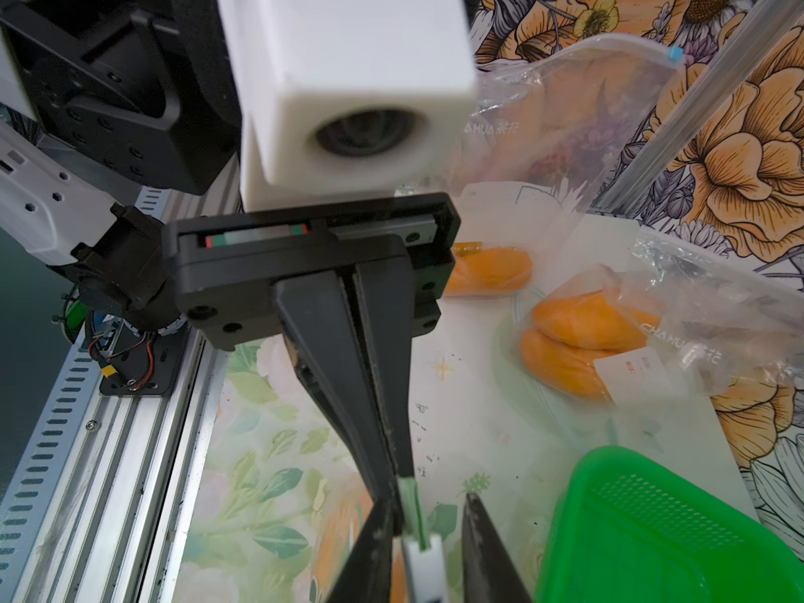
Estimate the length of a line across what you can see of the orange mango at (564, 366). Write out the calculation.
Actual size ~ 5.7 cm
Edges: (558, 389), (571, 346)
Size in pixels = sqrt((571 - 558)**2 + (389 - 346)**2) = 45 px
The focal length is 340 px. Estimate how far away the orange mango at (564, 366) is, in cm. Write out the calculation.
Distance = focal length * actual size / size in pixels = 340 * 5.7 / 45 = 43.1 cm
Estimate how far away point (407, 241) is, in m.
0.136
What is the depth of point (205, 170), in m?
0.174
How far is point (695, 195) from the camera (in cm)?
54.6
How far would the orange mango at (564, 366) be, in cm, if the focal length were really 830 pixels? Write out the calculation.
Distance = focal length * actual size / size in pixels = 830 * 5.7 / 45 = 105.1 cm
